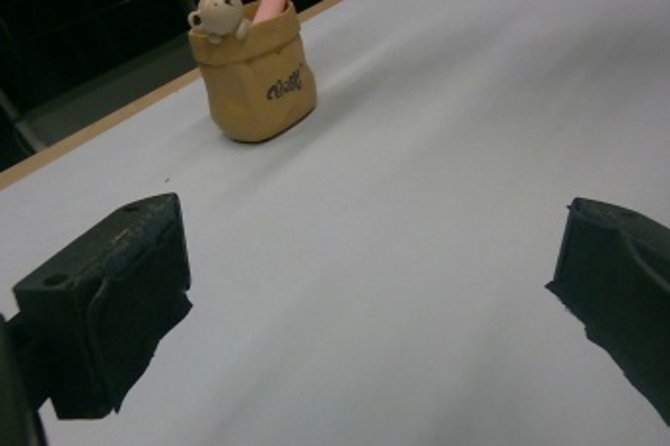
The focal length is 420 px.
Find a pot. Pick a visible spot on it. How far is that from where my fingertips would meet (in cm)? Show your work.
Where the fingertips would meet: pixel (379, 240), depth ~ 11.2 cm
Pot: pixel (255, 80), depth ~ 28.6 cm
Forward = object depth - fingertip depth = 28.6 - 11.2 = 17.4 cm
Right of the fingertips ~ -6.9 cm
Down from the fingertips ~ -10.6 cm
Total distance = sqrt(forward**2 + right**2 + down**2) = sqrt(17.4**2 + (-6.9)**2 + (-10.6)**2) = 21.5 cm
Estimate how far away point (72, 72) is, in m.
1.486
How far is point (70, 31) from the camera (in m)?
1.453
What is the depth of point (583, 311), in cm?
8.8
